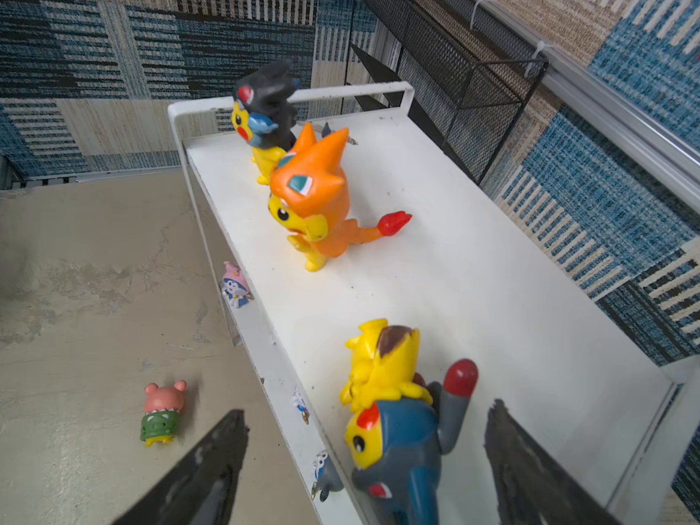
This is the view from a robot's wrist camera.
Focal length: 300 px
How far would I have to move to get from the point at (457, 449) to the point at (357, 151) in a straight line in m?

~0.201 m

Of the point at (357, 151) and the point at (301, 236), is the latter farther from the camera? (yes/no)

No

Compute the norm of the vector from the point at (169, 27) to the point at (154, 374). (Unit: m)

~0.536 m

Estimate depth: the point at (150, 177). (Unit: m)

~0.633 m

Depth reading at the point at (154, 374) in m?

~0.438 m

Distance of the point at (617, 96) relative to the point at (150, 177) in m?

~0.763 m

Looking at this photo, is the point at (617, 96) farther from the camera than the point at (457, 449)? (yes/no)

Yes

